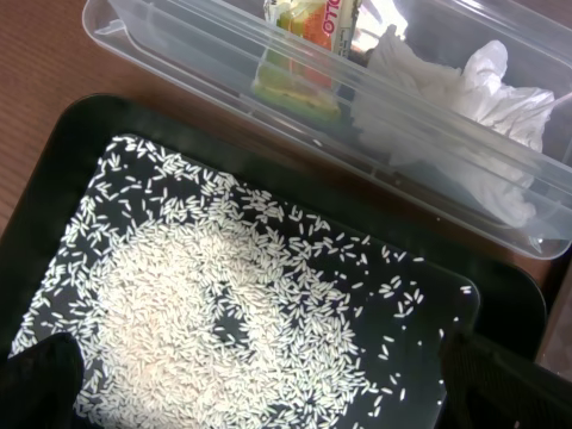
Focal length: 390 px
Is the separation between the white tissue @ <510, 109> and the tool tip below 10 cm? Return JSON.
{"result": false}
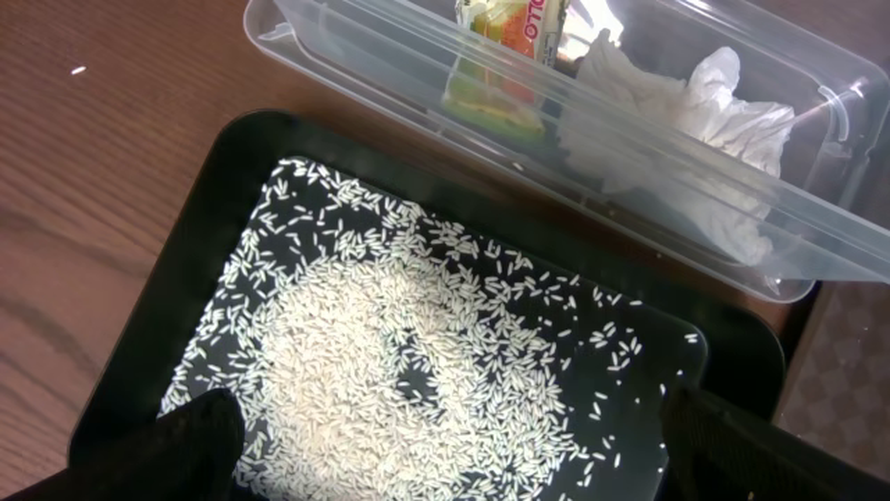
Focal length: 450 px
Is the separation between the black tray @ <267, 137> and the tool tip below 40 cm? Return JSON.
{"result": true}
